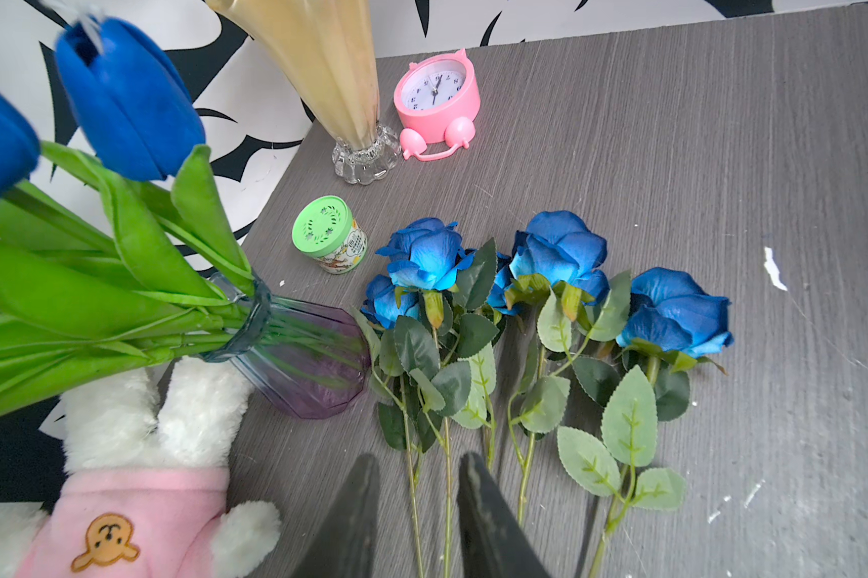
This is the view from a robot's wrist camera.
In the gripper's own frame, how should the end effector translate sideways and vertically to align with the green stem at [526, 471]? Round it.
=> 7 centimeters to the right, 11 centimeters down
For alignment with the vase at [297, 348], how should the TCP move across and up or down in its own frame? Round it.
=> 8 centimeters to the left, 6 centimeters down
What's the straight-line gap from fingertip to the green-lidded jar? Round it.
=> 29 centimeters
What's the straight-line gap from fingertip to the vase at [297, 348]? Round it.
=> 17 centimeters
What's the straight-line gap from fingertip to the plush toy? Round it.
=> 28 centimeters
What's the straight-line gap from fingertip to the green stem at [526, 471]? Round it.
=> 16 centimeters
